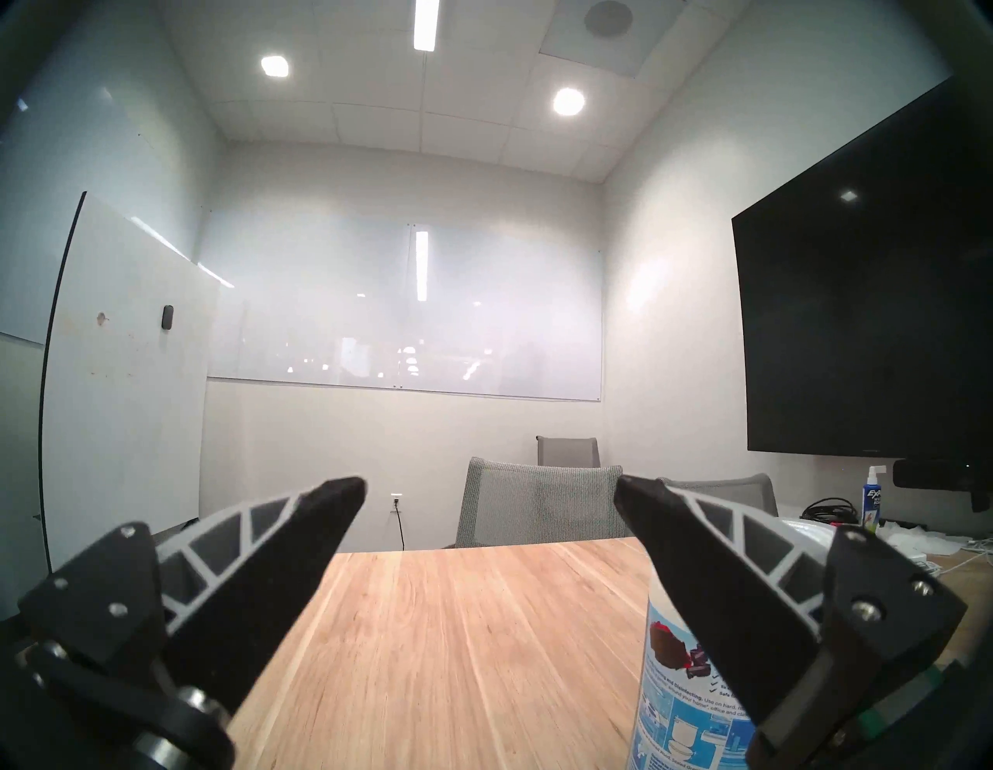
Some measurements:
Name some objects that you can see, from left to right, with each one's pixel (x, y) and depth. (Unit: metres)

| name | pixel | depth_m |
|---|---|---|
| wall-mounted whiteboard | [352, 301] | 2.559 |
| gray mesh chair | [502, 503] | 1.068 |
| gray mesh chair | [555, 452] | 2.576 |
| gray mesh chair | [756, 491] | 1.127 |

